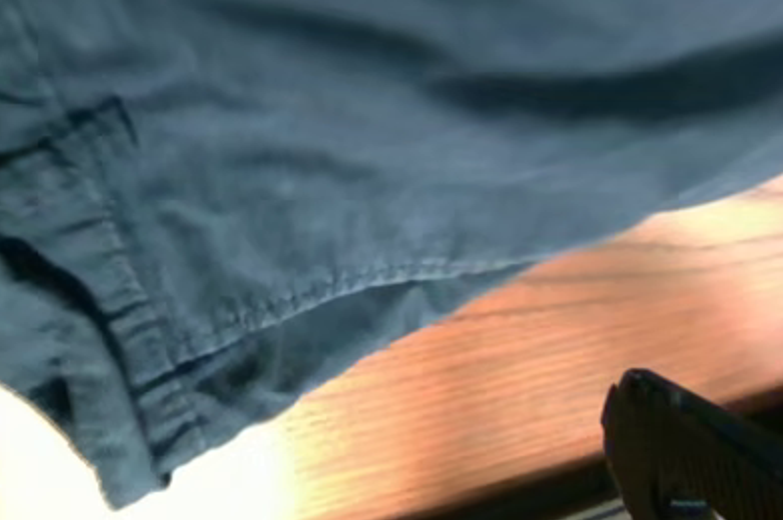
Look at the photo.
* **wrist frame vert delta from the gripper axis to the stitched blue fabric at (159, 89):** up 2.7 cm
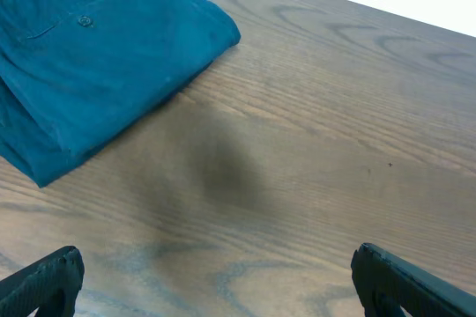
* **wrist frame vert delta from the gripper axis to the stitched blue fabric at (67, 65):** up 2.9 cm
